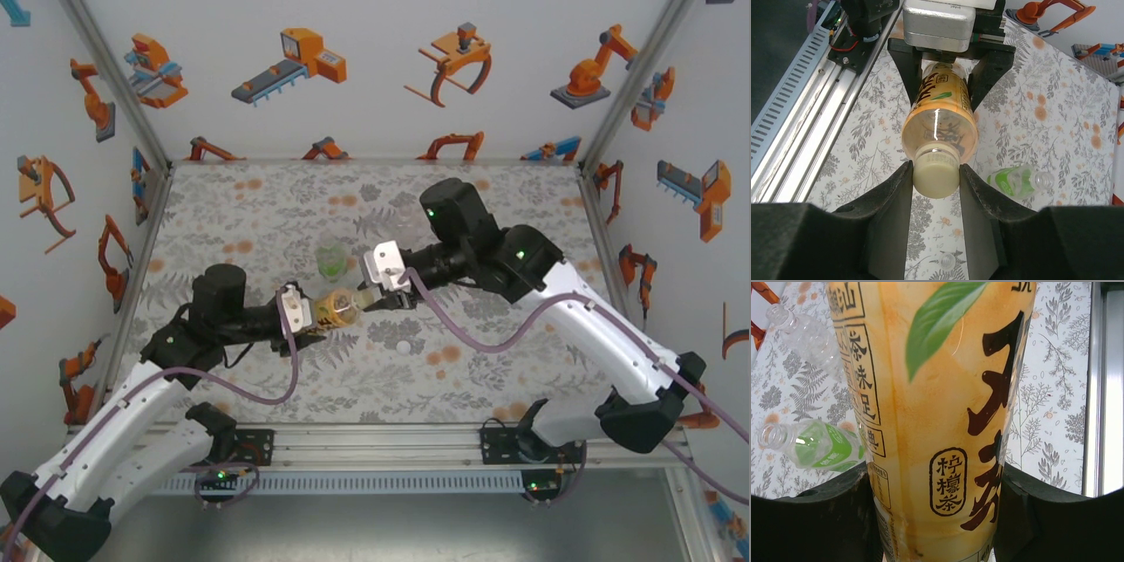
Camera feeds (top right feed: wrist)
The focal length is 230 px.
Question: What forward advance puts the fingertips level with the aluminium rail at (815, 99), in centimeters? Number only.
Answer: 25.4

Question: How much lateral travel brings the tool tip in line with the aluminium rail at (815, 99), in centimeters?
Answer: 23.4 to the left

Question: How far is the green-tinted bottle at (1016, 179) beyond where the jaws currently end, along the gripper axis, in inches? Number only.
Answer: 5.0

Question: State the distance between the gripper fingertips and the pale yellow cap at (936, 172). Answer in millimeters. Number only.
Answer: 9

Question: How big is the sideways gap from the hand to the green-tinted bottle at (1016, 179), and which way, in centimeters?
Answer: 14.0 to the right

